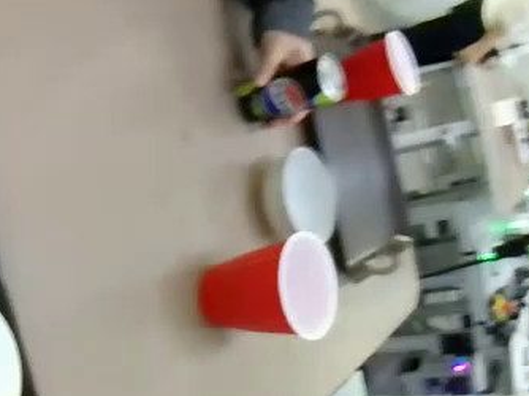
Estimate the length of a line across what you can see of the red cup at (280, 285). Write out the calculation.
True size: about 13.5 cm
Edge pixels: (200, 285), (336, 285)
Apparent size = 336 - 200 = 136 px
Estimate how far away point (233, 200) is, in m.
0.632
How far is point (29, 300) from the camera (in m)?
0.434
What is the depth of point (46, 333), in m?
0.443
